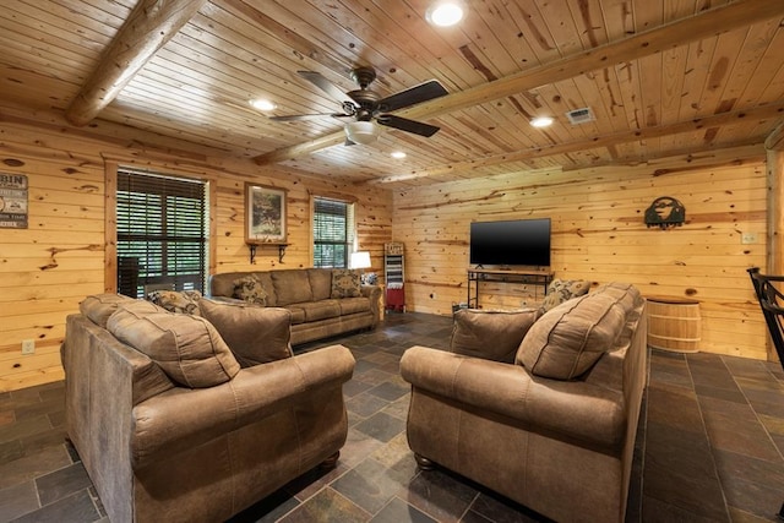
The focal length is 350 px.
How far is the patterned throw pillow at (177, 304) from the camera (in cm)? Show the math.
Edges: (145, 298), (199, 304)
True size ≈ 39.6 cm
Size in pixels = √((199 − 145)² + (304 − 298)²) = 54 px
Distance = focal length × true size / size in pixels = 350 × 39.6 / 54 = 256.7 cm
